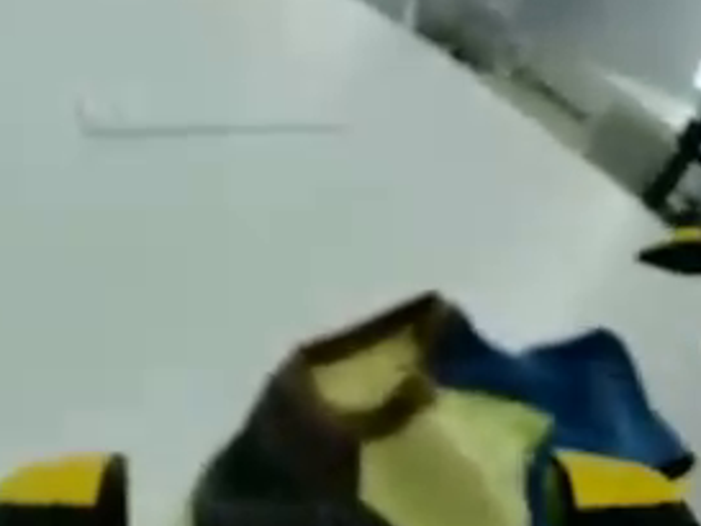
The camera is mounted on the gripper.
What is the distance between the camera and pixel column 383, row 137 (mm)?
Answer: approximately 564 millimetres
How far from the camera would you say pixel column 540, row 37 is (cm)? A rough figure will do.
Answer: approximately 484 centimetres
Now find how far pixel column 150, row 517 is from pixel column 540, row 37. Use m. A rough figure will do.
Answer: approximately 5.55 metres
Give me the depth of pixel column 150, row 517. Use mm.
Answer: approximately 194 millimetres
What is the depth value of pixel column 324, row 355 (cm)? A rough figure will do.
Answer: approximately 28 centimetres
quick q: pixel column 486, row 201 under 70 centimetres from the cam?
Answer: yes
